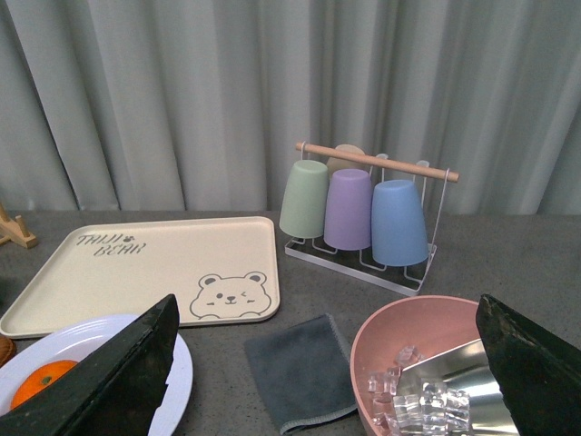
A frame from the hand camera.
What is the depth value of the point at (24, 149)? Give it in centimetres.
70.4 centimetres
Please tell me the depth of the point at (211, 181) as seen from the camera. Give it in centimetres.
73.9 centimetres
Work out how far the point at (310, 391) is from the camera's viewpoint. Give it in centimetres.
39.8 centimetres
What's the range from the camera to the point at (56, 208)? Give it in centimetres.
78.3 centimetres
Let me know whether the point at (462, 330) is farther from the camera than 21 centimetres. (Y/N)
Y
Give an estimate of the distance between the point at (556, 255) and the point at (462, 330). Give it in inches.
14.2 inches
